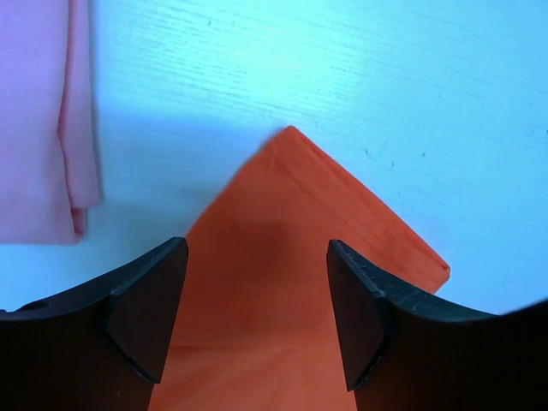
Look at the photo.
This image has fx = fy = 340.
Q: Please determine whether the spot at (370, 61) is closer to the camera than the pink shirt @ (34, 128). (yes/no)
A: No
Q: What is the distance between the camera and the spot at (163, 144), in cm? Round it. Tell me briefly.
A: Relative to the camera, the spot at (163, 144) sits at a depth of 17 cm.
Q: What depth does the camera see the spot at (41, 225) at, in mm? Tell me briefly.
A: The spot at (41, 225) has a depth from the camera of 153 mm.
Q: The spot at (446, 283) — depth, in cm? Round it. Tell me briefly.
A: The camera is separated from the spot at (446, 283) by 23 cm.
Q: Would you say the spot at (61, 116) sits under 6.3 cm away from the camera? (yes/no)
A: No
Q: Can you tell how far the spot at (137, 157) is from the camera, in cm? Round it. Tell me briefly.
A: The z-distance from the camera to the spot at (137, 157) is 17 cm.
